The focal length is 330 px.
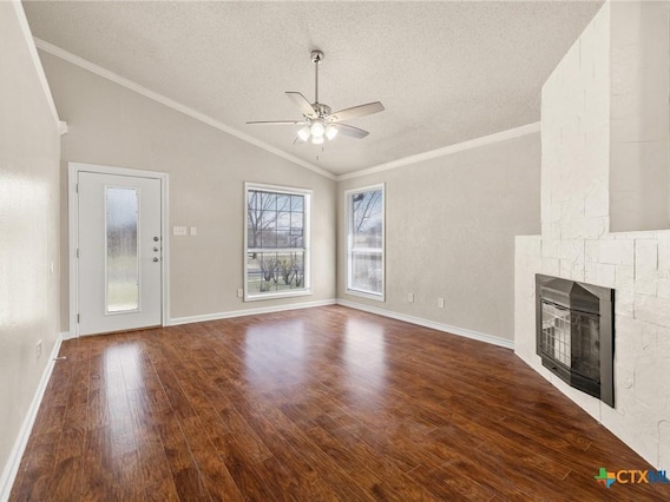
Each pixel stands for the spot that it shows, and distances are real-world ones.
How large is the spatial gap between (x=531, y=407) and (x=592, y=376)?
0.44m

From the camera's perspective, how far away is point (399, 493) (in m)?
1.53

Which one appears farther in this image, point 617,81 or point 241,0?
point 241,0

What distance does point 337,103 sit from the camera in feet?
12.2

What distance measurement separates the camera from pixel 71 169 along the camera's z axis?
376 cm

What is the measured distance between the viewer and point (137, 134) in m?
4.21

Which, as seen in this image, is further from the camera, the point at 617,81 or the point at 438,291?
the point at 438,291

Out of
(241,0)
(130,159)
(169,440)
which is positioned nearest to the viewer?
(169,440)

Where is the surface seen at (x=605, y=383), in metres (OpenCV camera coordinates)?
(1.62, 0.80, 2.08)

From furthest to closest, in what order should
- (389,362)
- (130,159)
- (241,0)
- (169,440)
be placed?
(130,159) → (389,362) → (241,0) → (169,440)

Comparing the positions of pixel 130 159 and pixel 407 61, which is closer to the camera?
pixel 407 61

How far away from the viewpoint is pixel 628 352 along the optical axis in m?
1.94

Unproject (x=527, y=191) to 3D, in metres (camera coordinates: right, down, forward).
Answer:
(2.00, -0.62, 3.58)

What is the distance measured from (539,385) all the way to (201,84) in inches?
181

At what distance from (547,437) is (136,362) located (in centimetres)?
331

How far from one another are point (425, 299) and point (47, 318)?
4230 mm

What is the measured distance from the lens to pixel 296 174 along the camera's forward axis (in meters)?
5.68

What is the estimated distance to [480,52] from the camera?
2700 mm

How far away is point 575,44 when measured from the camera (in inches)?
94.5

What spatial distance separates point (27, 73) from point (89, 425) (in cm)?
232

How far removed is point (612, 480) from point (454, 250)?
9.30 ft

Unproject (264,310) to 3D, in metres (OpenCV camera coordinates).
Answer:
(-1.14, 0.96, 5.31)

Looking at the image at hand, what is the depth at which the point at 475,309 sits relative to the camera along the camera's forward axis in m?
4.05
